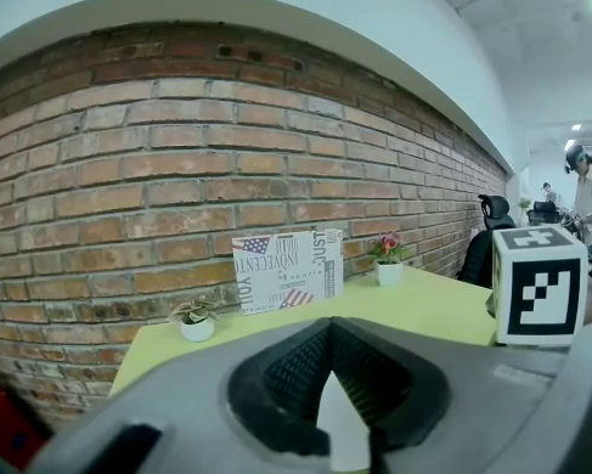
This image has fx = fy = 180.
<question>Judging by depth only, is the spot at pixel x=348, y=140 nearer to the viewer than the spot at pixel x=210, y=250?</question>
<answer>No.</answer>
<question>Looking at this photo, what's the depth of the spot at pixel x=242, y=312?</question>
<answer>0.394 m.</answer>
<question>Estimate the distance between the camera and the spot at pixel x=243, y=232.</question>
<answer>0.411 m.</answer>
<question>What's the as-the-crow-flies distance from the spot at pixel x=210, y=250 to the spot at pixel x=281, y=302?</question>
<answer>0.193 m.</answer>
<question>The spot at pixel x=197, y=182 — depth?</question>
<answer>0.362 m.</answer>
